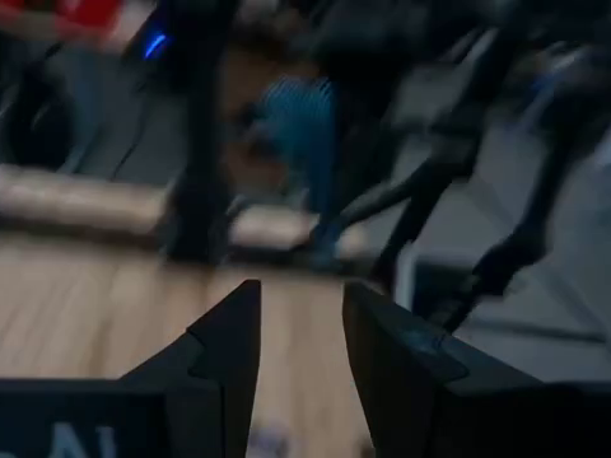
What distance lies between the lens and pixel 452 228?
2.887 m

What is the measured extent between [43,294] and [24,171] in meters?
1.847

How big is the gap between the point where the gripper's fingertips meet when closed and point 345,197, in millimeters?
172

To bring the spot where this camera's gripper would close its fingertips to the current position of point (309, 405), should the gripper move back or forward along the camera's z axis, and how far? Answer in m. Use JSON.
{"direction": "forward", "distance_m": 0.456}

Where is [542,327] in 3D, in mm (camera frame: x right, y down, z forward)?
(1305, 546, 2369)

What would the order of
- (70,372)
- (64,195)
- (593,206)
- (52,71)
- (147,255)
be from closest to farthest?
(70,372)
(147,255)
(64,195)
(52,71)
(593,206)

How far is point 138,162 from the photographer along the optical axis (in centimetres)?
240.5

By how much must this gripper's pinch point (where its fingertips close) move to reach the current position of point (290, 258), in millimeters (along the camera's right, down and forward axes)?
(-29, 35, 649)

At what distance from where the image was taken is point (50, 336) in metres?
0.525

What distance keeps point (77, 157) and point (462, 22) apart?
2.294m

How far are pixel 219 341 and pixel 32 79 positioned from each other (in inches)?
112.57

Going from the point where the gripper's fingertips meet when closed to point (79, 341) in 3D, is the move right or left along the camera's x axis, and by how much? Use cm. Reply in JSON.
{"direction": "left", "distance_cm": 30.9}

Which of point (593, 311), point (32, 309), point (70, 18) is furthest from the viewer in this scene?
point (593, 311)

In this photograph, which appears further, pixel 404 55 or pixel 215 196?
pixel 215 196

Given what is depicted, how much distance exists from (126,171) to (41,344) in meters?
1.970

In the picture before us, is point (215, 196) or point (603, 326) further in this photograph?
point (603, 326)

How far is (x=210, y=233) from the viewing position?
68.0 cm

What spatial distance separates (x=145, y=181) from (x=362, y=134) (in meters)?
2.219

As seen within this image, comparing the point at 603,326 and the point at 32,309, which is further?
the point at 603,326

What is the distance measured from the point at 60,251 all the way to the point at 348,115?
0.568 m

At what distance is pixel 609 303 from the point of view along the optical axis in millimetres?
2721

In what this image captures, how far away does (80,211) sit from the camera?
0.721 meters

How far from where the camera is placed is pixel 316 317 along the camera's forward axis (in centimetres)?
69.7

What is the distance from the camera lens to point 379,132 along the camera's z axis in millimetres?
285

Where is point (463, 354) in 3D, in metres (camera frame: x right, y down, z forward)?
(0.026, 0.021, 0.070)

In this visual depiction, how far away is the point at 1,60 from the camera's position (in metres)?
2.303

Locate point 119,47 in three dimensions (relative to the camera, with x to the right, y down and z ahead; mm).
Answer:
(-858, -834, 1825)
